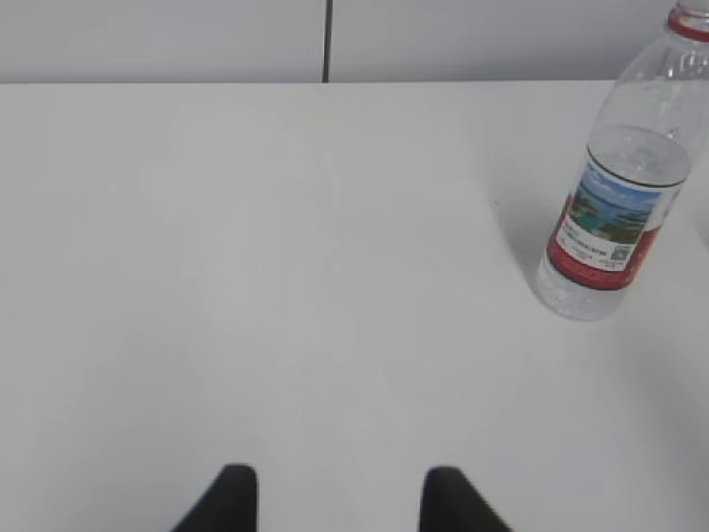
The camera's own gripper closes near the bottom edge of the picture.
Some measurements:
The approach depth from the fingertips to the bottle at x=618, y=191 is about 31.6 cm.
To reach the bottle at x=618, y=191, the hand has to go right.
